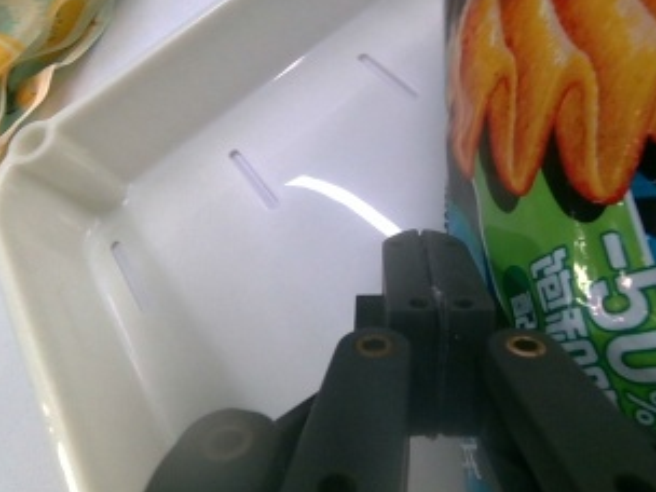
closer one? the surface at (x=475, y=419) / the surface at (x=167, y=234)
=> The surface at (x=475, y=419)
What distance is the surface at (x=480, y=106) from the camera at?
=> About 3 in
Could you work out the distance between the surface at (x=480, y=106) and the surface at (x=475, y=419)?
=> About 2 in
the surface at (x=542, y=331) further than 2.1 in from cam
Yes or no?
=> Yes
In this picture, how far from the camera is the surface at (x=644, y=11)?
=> About 2 in
